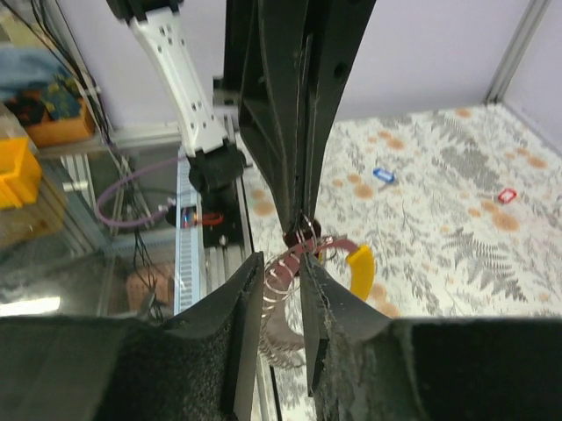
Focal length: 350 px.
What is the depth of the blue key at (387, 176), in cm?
71.5
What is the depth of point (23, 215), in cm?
64.6
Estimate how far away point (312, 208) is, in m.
0.180
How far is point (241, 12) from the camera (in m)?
0.160
